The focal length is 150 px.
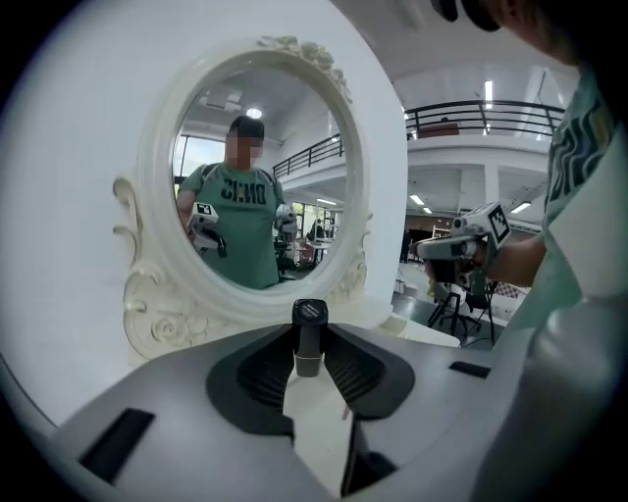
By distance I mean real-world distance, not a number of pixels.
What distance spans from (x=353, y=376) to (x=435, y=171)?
11.647 ft

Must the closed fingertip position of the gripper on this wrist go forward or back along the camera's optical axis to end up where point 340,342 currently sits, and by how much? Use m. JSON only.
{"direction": "back", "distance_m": 0.027}

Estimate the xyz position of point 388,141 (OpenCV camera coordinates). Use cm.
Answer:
(34.6, -50.8, 55.4)

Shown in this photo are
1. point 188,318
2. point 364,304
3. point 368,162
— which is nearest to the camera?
point 188,318

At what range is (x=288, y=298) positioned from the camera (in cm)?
33.4

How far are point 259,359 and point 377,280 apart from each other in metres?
0.733

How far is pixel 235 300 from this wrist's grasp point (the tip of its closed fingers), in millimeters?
198

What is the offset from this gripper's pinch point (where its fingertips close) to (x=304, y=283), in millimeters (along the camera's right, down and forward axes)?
(-31, 35, 277)

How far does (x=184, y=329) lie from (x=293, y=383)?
0.261 m

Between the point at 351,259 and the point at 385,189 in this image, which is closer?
the point at 351,259

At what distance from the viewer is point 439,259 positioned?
7.95 inches

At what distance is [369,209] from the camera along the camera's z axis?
462mm

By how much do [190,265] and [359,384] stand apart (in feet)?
0.825

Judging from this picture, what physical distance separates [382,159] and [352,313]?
618mm

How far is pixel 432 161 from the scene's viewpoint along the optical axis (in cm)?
192.9

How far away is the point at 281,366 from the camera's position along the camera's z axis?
0.083m

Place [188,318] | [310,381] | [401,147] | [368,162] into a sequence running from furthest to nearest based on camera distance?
[401,147]
[368,162]
[310,381]
[188,318]

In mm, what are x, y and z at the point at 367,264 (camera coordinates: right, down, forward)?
(214, 54, 565)

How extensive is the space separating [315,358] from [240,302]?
19.7 centimetres

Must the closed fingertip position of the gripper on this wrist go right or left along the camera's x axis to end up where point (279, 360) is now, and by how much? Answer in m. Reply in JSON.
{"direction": "left", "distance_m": 0.030}

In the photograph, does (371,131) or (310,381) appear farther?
(371,131)

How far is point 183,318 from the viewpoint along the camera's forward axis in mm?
184

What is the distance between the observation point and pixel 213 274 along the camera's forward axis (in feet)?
0.732

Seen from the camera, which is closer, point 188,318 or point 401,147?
point 188,318

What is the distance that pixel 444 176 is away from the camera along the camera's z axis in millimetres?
2328

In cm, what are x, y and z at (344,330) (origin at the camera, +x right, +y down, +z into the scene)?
(2.1, 5.5, 9.2)

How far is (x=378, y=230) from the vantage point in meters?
0.590
